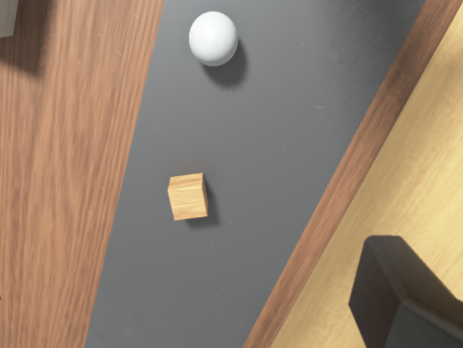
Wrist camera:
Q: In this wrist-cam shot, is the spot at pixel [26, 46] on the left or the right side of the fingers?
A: The spot at pixel [26, 46]? left.
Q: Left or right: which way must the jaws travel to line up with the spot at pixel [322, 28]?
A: That's right.
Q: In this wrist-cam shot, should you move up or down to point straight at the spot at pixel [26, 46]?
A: Head up to aim at the spot at pixel [26, 46].
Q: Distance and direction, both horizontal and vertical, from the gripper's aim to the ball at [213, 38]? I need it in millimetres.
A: Move 4 millimeters right and 25 millimeters up to align with the ball at [213, 38].
